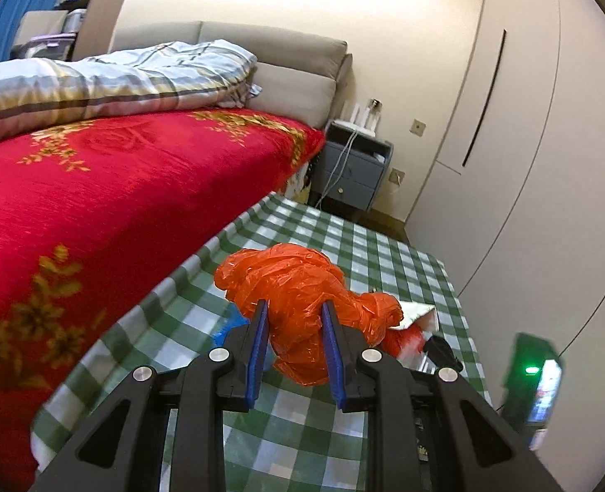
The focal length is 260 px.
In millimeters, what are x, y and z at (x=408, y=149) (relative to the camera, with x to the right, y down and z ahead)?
(654, -590, 1391)

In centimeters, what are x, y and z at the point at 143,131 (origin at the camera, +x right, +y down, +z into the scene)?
(-27.4, -19.8, 34.6)

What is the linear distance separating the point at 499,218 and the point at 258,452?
857mm

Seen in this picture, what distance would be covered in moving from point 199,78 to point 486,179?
3.603 feet

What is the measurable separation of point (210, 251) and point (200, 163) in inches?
5.00

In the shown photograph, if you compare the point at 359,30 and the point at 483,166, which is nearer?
the point at 483,166

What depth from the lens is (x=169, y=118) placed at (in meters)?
0.495

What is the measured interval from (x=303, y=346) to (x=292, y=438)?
0.139 m

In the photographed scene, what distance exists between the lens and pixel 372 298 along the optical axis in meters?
0.146

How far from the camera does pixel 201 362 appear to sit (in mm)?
70

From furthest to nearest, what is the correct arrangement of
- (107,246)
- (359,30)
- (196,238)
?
1. (359,30)
2. (196,238)
3. (107,246)

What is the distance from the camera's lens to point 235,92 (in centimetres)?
101.0

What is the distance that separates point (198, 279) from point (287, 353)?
229 mm

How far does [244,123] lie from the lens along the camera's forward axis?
0.704m

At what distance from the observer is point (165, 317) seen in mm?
239

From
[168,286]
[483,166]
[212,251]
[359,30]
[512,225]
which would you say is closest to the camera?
[168,286]

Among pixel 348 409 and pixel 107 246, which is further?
pixel 107 246

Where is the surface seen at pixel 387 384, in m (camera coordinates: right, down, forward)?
(0.024, 0.039, 0.062)

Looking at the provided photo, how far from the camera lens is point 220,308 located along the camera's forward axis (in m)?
0.281

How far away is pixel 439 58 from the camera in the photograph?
1072mm

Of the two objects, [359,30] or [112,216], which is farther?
[359,30]

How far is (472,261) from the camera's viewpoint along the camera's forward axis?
0.736 m

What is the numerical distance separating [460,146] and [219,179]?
3.941 feet
